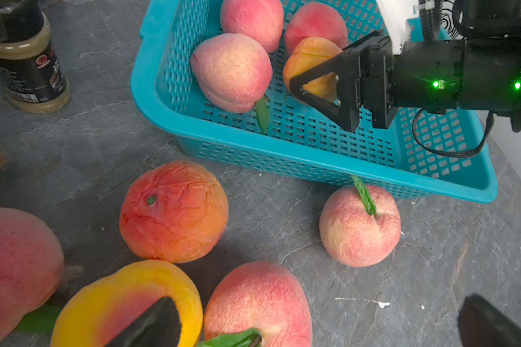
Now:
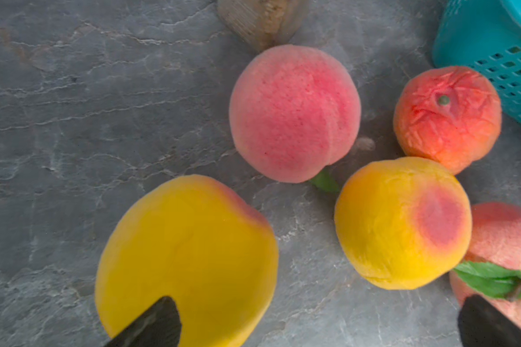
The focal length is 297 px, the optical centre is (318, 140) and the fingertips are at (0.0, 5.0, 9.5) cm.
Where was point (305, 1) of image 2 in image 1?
out of view
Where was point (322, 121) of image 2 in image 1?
out of view
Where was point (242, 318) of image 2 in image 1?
out of view
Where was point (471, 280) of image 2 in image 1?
out of view
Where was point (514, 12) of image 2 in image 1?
[165, 128]
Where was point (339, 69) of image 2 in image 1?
out of view
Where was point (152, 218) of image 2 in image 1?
out of view
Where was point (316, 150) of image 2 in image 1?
out of view
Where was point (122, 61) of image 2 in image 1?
out of view
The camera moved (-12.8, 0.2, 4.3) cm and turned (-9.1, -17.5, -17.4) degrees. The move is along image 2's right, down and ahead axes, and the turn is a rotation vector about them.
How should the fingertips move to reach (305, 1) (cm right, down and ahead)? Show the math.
Same point in image 1: out of view, so can't triangulate
Depth ≈ 18.4 cm
Right of the camera ≈ -0.8 cm
Down from the camera ≈ -8.1 cm
Offset = (right, down, depth) − fingertips = (-0.8, -8.1, 18.4) − (0.0, 5.0, 9.5) = (-0.8, -13.1, 8.9) cm
Would the fingertips close on that exact spot? no
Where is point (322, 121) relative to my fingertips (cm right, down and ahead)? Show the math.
Same point in image 1: out of view, so can't triangulate
Depth ≈ 14.3 cm
Right of the camera = (x − centre x) × depth ÷ focal length = (322 − 318) × 14.3 ÷ 297 = 0.2 cm
Down from the camera = (y − centre y) × depth ÷ focal length = (121 − 140) × 14.3 ÷ 297 = -0.9 cm
Offset = (right, down, depth) − fingertips = (0.2, -0.9, 14.3) − (0.0, 5.0, 9.5) = (0.2, -5.9, 4.8) cm
Would the fingertips close on that exact spot? no
